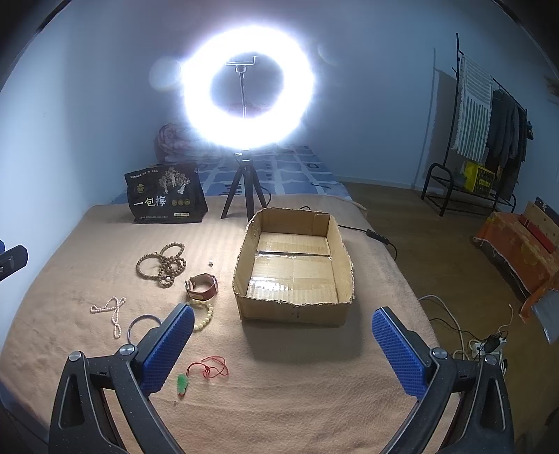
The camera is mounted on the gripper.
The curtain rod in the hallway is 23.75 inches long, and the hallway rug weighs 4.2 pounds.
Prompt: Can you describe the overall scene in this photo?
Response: Two robot grippers with blue pads reach over a table covered in a tan cloth, where several pieces of jewelry lie beside an open carton. A bright ring light on a tripod stands at the back, next to a black bag. Behind the table are a bed with blue bedding and a rack with clothes hanging on it.

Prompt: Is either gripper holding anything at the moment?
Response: No, neither gripper is holding anything.

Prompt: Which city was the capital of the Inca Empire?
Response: Cusco, in what is now Peru, was the capital of the Inca Empire.

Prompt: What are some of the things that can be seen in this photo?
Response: Ring light, tripod, cardboard box, black bag, beads, bracelets, red cord, clothes rack, bed

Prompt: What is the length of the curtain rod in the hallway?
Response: 23.75 inches

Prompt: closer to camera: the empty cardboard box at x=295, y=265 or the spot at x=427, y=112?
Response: The empty cardboard box at x=295, y=265 is closer.

